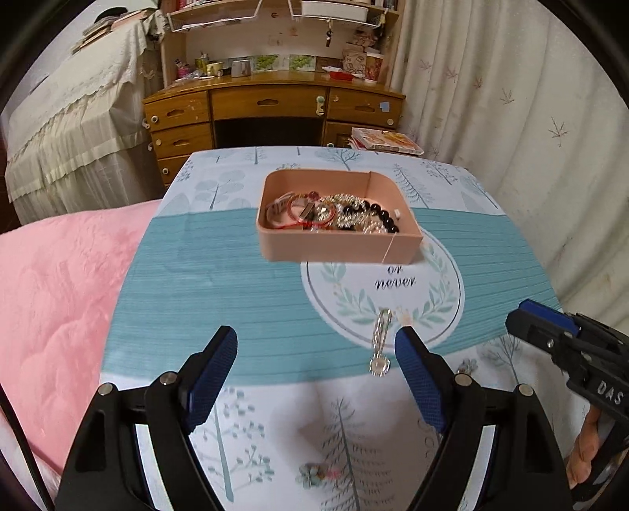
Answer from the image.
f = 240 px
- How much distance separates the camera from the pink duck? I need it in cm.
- not in the image
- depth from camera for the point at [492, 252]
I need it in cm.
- about 30.9 centimetres
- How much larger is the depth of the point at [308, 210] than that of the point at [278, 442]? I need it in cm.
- about 13.0 centimetres
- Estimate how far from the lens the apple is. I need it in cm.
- no apple visible
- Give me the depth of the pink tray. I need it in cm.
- about 24.9 centimetres
